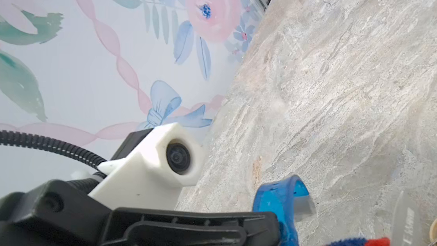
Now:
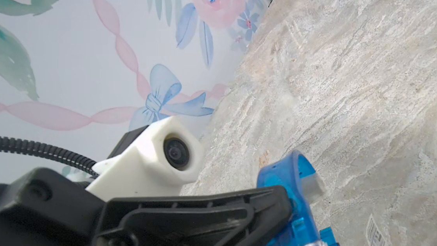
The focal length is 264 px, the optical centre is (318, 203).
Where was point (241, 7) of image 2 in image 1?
[237, 20]
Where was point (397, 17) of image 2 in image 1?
[381, 17]
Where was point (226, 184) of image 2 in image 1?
[223, 191]
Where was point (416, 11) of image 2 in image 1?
[400, 10]
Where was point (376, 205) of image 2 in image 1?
[362, 203]
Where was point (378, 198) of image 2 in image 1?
[364, 196]
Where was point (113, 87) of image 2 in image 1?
[115, 105]
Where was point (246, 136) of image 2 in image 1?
[241, 144]
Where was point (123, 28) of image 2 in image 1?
[123, 49]
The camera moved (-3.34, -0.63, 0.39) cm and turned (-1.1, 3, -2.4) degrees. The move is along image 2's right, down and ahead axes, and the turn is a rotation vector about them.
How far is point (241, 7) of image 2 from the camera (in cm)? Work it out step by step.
In image 1: (237, 20)
Lens distortion: small, but non-square pixels can throw off triangulation
Depth ≈ 61.8 cm
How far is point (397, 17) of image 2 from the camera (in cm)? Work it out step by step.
In image 1: (381, 17)
Lens distortion: small, but non-square pixels can throw off triangulation
Depth ≈ 40.6 cm
